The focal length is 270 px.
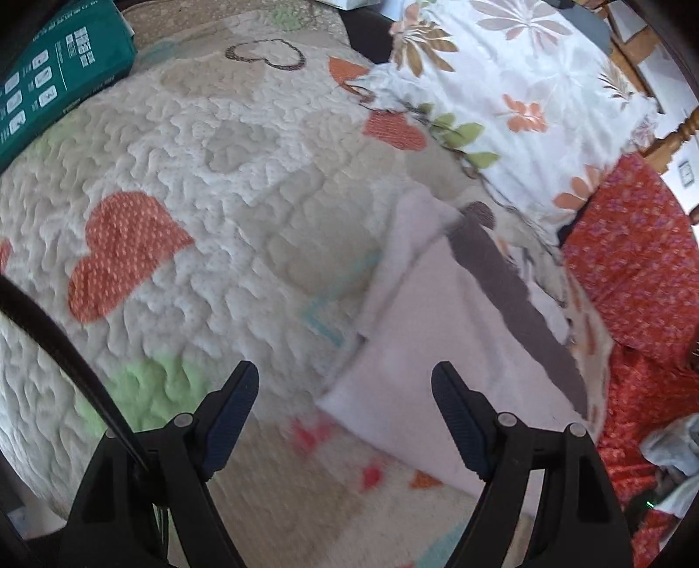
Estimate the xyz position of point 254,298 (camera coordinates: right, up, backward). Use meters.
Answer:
(-0.055, -0.004, -0.158)

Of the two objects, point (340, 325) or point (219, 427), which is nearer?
point (219, 427)

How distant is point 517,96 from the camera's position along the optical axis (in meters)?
0.24

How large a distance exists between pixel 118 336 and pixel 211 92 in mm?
231

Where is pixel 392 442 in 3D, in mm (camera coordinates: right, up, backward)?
(31, -100, -157)

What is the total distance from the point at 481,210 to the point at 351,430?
0.992 feet

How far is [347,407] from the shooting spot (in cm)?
15.1

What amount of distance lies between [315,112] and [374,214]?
130 millimetres

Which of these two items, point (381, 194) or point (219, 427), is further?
point (381, 194)

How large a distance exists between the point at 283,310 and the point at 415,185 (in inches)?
7.03

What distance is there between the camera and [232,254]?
0.16 metres

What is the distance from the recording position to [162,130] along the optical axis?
0.495 feet

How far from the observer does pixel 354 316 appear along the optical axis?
18.8 cm

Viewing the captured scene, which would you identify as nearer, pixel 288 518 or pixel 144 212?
pixel 288 518

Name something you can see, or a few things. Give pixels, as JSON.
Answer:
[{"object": "floral pillow", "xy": [516, 78]}]

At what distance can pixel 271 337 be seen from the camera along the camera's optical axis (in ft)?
0.51

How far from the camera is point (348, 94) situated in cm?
26.7

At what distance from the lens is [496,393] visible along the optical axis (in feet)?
0.67
